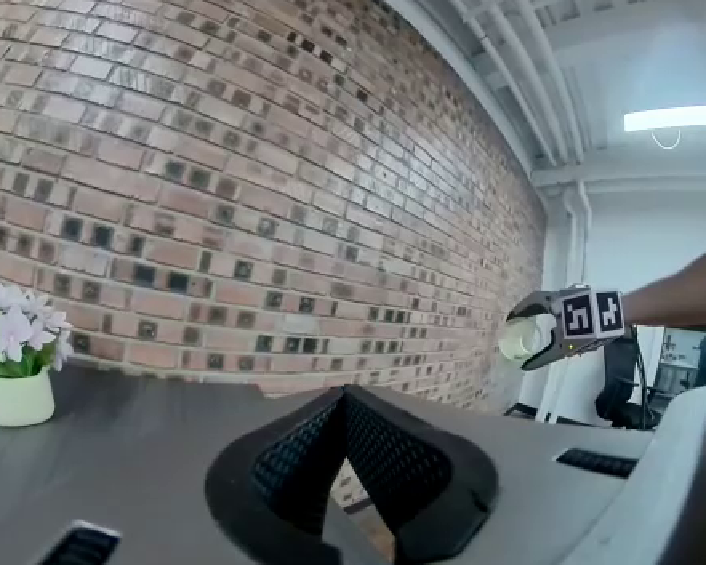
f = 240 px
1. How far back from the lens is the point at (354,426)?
9.3 centimeters.
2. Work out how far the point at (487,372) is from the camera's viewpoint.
161.0 centimeters.
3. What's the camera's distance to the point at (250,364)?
60.3 centimeters.
